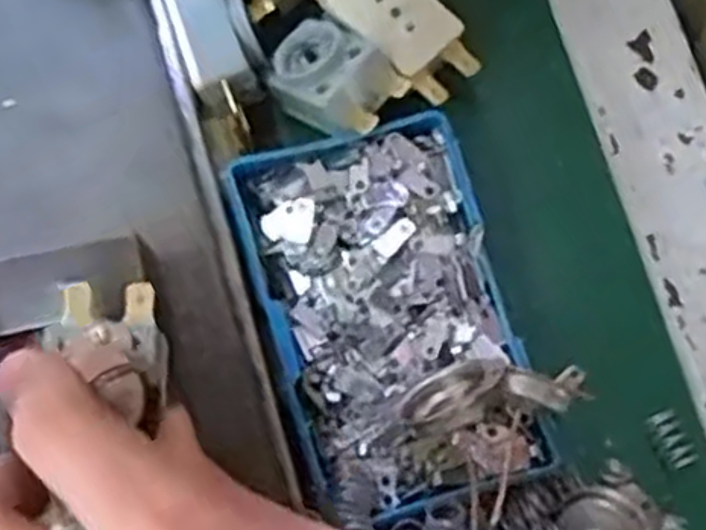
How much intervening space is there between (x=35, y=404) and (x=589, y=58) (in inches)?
8.70

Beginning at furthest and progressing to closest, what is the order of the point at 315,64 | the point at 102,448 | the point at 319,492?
the point at 315,64
the point at 319,492
the point at 102,448

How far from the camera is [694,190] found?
1.075 feet

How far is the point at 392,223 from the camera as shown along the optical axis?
12.05 inches

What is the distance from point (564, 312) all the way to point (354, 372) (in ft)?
0.242

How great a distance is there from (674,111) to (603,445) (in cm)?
11.3

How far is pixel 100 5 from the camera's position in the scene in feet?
1.018

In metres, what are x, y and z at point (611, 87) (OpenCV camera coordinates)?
(0.086, -0.059, 0.337)

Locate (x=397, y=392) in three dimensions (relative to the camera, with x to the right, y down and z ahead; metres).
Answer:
(0.013, 0.038, 0.295)

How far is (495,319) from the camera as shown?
301mm

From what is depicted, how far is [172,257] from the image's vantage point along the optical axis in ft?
0.973

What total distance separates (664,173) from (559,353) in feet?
0.226

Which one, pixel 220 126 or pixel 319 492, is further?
pixel 220 126

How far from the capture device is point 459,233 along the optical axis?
11.98 inches

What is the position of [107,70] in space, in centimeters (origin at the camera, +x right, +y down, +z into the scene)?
(-7.4, -5.8, 30.7)

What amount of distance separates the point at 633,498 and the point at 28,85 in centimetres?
21.5

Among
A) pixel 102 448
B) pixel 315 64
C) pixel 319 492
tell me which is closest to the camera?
pixel 102 448

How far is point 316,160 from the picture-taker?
310 mm

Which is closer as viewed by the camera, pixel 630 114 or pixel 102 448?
pixel 102 448

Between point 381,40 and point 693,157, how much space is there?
109 millimetres

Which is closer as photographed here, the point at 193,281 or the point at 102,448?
the point at 102,448

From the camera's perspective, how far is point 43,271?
10.53 inches

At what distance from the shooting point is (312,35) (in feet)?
1.051
